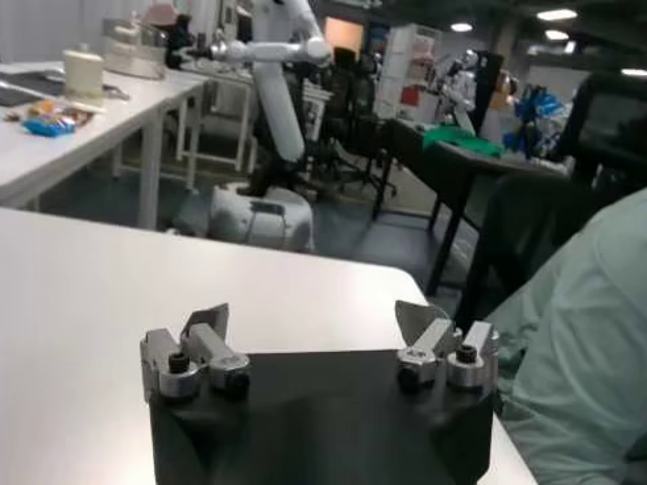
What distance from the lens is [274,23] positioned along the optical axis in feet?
5.939

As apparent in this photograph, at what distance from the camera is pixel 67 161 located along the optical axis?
2.674 feet

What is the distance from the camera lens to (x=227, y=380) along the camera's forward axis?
151mm

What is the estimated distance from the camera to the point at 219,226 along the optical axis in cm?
218.5

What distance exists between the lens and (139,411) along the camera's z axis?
0.323 metres

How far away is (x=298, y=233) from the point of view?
2.277 metres

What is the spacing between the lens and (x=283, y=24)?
181.9 cm

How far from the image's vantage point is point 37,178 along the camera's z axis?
2.318 feet
